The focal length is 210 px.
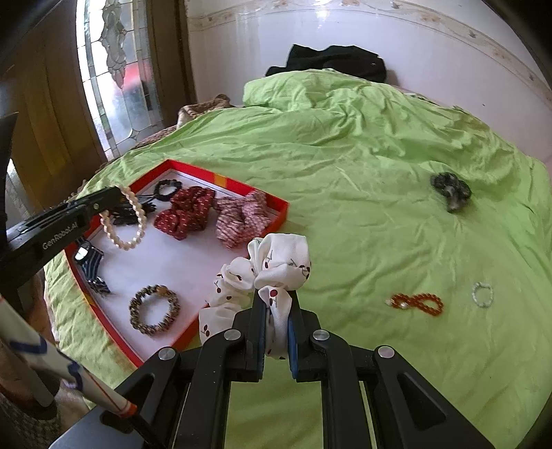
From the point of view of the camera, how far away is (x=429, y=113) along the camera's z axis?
1.150ft

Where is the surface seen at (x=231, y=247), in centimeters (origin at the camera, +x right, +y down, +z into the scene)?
(-4.9, 1.1, 25.1)

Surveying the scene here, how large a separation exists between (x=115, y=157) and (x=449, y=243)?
1.223 meters

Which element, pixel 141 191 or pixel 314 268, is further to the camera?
pixel 141 191

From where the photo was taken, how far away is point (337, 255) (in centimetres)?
26.0

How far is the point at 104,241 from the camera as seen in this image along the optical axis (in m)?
0.261

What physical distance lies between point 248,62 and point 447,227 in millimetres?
1058

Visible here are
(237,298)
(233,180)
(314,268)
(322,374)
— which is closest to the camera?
(322,374)

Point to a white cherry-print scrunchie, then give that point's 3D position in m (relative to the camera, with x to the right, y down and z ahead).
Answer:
[276, 262], at (0.002, 0.012, 0.109)

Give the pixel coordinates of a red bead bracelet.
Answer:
[417,302]

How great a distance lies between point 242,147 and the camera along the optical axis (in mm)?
450

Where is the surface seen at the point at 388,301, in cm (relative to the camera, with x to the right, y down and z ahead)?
(13.5, 7.4, 21.3)

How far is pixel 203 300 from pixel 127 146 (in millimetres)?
1007

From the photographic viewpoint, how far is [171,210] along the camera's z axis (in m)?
0.264

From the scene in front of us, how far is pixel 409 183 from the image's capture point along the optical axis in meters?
0.364

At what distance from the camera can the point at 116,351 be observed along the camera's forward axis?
0.158 meters

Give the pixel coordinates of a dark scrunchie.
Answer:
(450,190)

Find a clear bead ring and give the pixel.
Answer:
(483, 294)

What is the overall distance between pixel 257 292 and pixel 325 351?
1.89 inches

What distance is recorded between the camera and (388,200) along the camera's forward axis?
332 mm

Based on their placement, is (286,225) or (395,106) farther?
(395,106)
